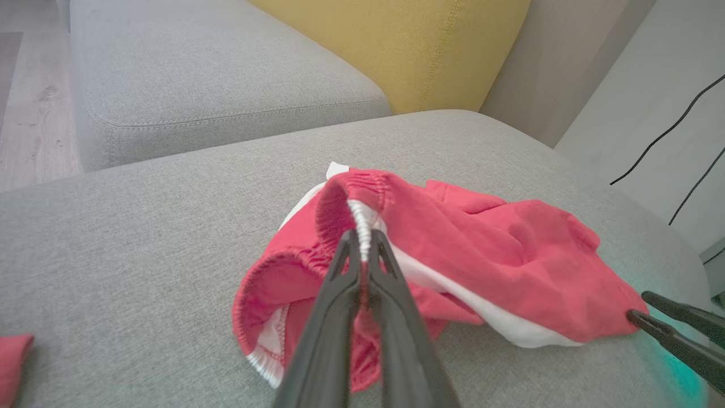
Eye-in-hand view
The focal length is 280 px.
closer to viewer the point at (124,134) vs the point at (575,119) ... the point at (124,134)
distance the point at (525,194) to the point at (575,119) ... 77 cm
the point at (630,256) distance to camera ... 32 cm
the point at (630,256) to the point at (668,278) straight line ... 5 cm
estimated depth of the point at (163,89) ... 40 cm
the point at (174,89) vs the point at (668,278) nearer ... the point at (668,278)
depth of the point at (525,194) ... 35 cm
